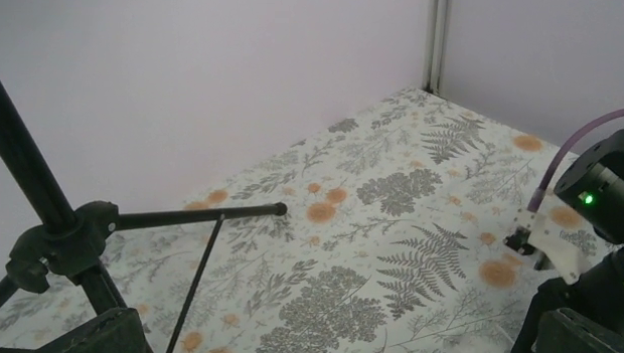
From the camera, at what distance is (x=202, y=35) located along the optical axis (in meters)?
0.550

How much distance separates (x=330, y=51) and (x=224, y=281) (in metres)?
0.391

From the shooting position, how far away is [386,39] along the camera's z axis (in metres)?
0.770

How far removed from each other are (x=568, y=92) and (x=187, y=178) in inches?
24.13

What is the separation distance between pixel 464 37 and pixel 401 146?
0.260 meters

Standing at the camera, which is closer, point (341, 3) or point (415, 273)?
point (415, 273)

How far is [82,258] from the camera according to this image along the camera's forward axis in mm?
283

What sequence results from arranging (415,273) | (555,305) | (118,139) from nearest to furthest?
1. (555,305)
2. (415,273)
3. (118,139)

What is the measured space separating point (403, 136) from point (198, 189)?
1.129 feet

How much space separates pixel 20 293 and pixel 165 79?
31.1cm

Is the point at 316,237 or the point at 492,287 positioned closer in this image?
the point at 492,287

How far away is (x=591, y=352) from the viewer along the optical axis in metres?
0.071

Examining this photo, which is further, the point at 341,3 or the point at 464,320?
the point at 341,3

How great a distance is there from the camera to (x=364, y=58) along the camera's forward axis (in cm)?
75.4

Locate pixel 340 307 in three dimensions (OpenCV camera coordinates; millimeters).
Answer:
(32, 145, 483)

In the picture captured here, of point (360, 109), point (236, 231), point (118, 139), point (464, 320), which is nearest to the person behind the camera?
point (464, 320)

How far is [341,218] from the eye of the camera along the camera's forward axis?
0.593m

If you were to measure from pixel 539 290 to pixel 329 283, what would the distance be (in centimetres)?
23.3

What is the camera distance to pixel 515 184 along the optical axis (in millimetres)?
617

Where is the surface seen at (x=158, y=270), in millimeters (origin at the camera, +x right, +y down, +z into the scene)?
(-190, 116, 549)

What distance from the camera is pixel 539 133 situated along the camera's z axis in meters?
0.753

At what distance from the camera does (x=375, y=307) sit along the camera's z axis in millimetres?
479

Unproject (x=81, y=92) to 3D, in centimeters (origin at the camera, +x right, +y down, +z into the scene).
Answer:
(-25.5, -9.3, 49.1)
